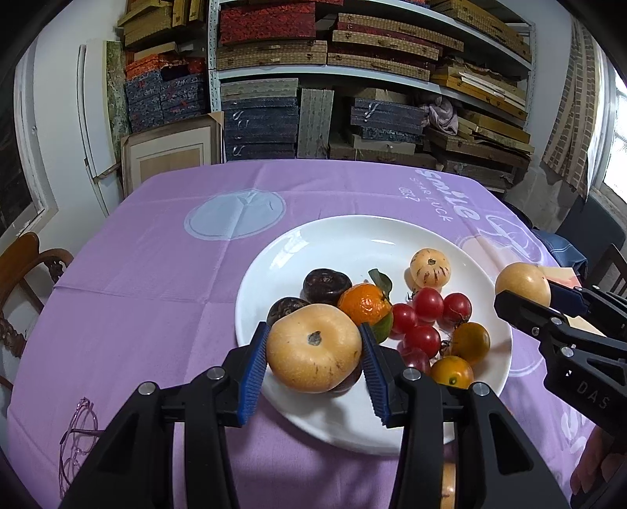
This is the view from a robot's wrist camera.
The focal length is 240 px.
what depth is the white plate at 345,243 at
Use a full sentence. The white plate at 345,243 sits 28.1 cm from the camera.
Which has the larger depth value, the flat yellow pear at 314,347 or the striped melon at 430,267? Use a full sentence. Between the flat yellow pear at 314,347 and the striped melon at 430,267, the greater distance from the camera belongs to the striped melon.
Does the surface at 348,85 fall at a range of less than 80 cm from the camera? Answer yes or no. no
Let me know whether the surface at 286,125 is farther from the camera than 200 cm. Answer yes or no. no
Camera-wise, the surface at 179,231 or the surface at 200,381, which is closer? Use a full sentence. When the surface at 179,231 and the surface at 200,381 are compared by distance to the camera, the closer is the surface at 200,381.
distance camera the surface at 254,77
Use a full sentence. The estimated depth of the surface at 254,77 from the camera is 90.4 cm.
